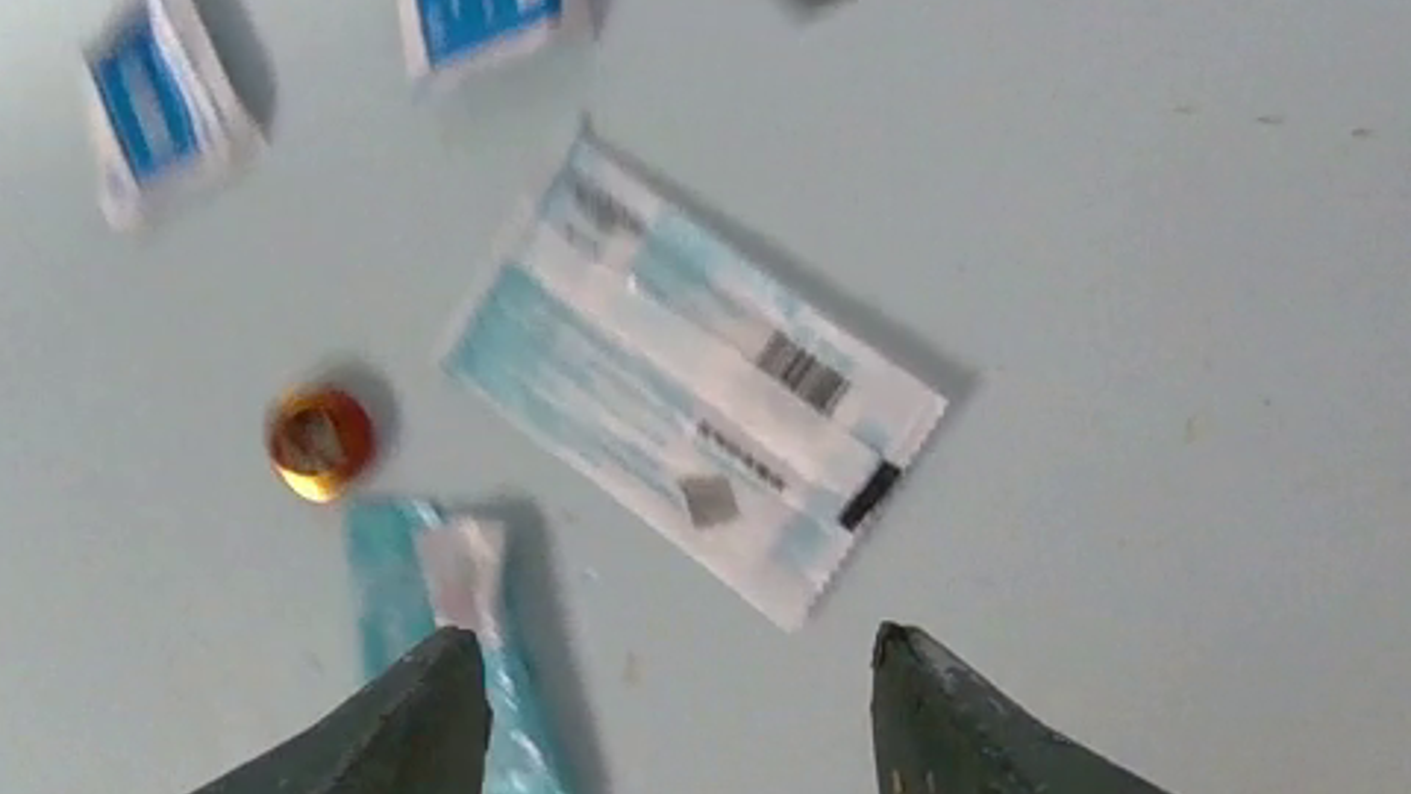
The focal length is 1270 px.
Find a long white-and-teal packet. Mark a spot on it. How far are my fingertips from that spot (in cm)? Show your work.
Where the fingertips would meet: pixel (676, 651), depth: about 14.9 cm
Long white-and-teal packet: pixel (695, 372), depth: about 26.9 cm
Ahead = object depth - fingertip depth = 26.9 - 14.9 = 12.0 cm
Right of the fingertips: about 0.4 cm
Down from the fingertips: about -4.5 cm
Distance = sqrt(ahead^2 + right^2 + down^2) = sqrt(12.0^2 + 0.4^2 + (-4.5)^2) = 12.8 cm
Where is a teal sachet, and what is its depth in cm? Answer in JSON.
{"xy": [392, 580], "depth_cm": 29.8}
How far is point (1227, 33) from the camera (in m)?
0.227
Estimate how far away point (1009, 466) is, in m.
0.250
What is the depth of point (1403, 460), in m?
0.227
